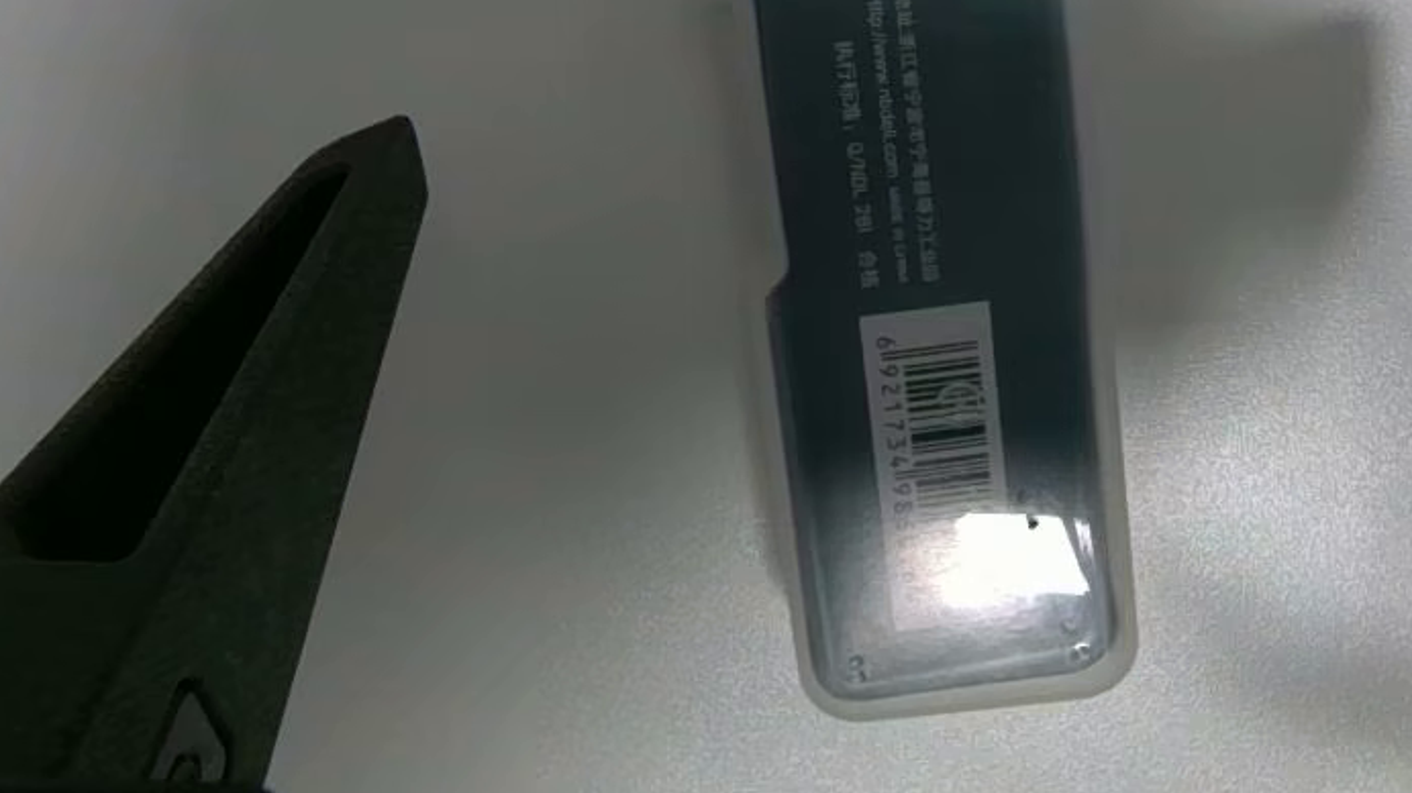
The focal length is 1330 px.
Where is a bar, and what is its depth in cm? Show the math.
Position in the image: (919, 86)
Edges: (761, 98), (1070, 67)
Span in pixels = sqrt((1070 - 761)^2 + (98 - 67)^2) = 311 px
Real span ≈ 3.0 cm
Depth = focal length * real span / span in pixels = 1330 * 3.0 / 311 = 12.8 cm
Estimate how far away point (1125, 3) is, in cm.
14.4
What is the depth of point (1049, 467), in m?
0.137
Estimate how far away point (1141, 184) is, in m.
0.148
